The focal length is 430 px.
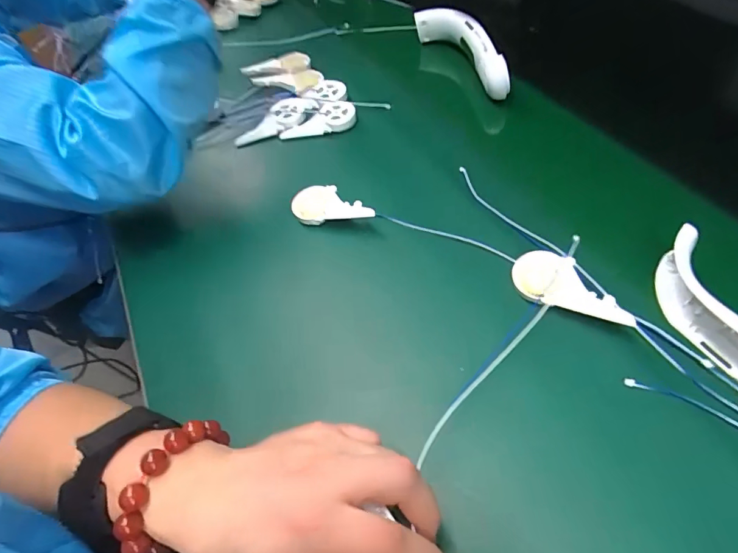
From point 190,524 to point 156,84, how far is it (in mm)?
343

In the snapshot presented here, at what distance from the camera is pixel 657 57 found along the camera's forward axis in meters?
0.62

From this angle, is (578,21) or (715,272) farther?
(578,21)

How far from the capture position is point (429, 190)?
0.49 meters

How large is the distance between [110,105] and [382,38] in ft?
1.44

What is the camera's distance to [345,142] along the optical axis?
534mm

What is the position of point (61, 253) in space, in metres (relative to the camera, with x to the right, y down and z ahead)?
(-0.393, -0.031, 0.561)

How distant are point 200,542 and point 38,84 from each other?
398 mm

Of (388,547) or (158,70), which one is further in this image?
(158,70)

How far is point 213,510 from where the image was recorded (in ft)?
0.74

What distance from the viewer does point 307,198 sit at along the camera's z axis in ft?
1.47

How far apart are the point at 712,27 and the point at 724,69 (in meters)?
0.09

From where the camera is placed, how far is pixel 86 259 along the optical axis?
0.58 meters

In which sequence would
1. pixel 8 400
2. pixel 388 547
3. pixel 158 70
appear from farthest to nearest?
pixel 158 70 > pixel 8 400 > pixel 388 547

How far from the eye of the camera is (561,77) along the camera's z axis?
2.046 feet

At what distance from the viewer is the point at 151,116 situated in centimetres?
38.6

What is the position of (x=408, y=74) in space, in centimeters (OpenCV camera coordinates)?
(6.4, -32.7, 68.8)

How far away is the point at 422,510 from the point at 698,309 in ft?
0.84

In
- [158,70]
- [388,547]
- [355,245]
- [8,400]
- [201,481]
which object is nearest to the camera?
[388,547]

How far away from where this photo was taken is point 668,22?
1.881ft

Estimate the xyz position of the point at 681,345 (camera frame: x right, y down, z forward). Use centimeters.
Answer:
(22.8, 4.9, 31.2)

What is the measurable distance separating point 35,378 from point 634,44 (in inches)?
30.70
